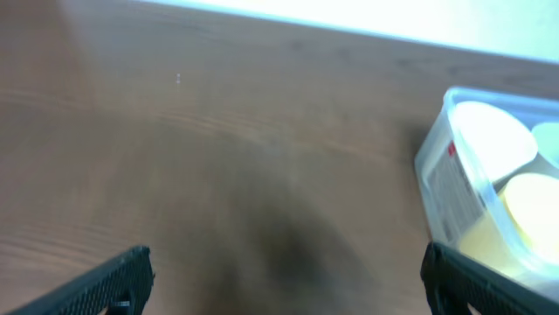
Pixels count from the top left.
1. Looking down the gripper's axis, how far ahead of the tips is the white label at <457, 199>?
Around 12 cm forward.
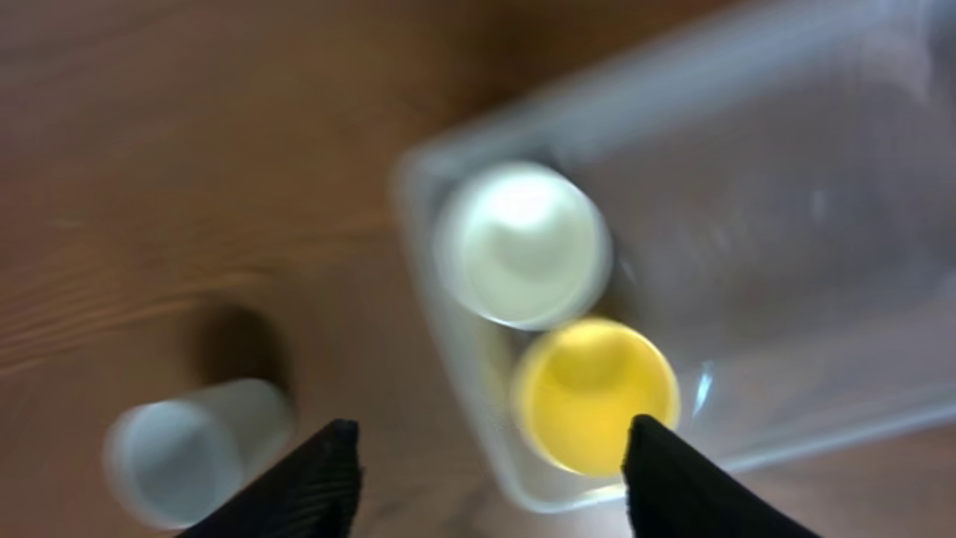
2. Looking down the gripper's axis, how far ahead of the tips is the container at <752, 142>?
Around 23 cm forward.
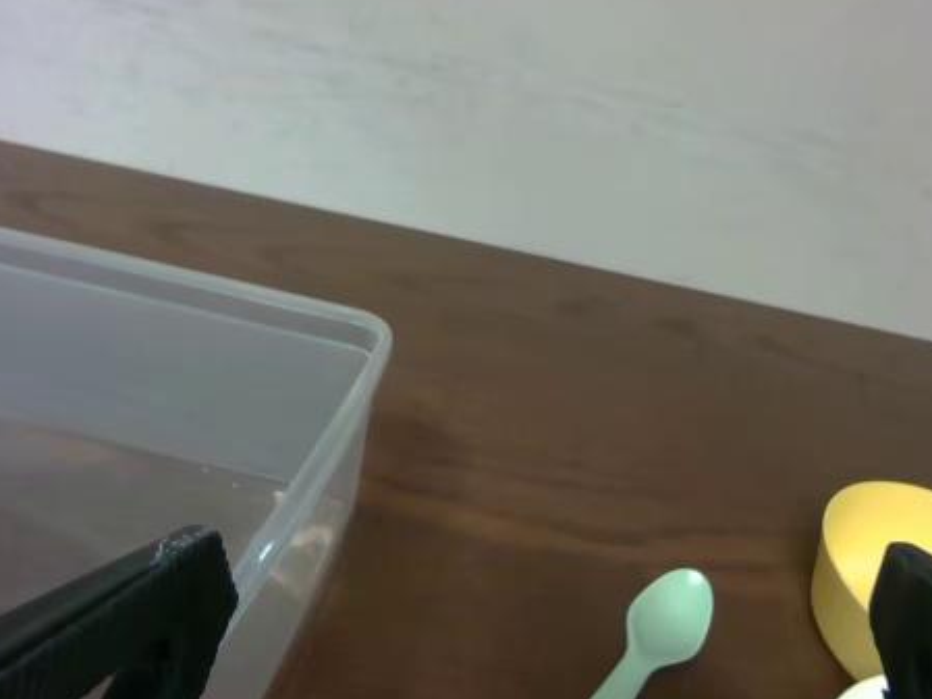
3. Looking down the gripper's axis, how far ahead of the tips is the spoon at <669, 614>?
Around 15 cm forward.
